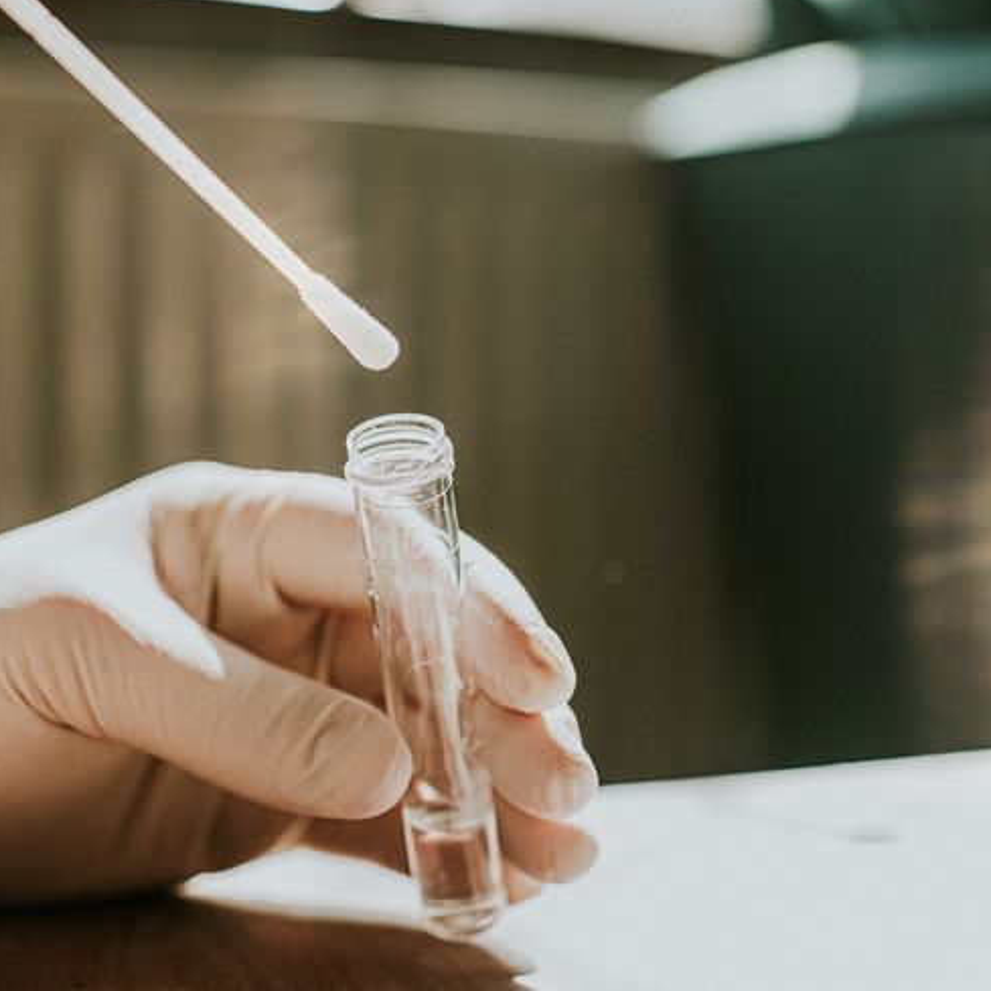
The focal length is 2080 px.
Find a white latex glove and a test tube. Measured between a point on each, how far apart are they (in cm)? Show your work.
White latex glove: pixel (110, 702), depth ≈ 36.1 cm
Test tube: pixel (426, 665), depth ≈ 35.5 cm
Difference in the image plane ≈ 5.5 cm
Depth difference = 36.1 − 35.5 = 0.6 cm
Distance = √(difference in the image plane² + depth difference²) = √(5.5² + 0.6²) = 5.5 cm
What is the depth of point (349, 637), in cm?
41.2
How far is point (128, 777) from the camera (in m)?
0.380
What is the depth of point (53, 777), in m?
0.372
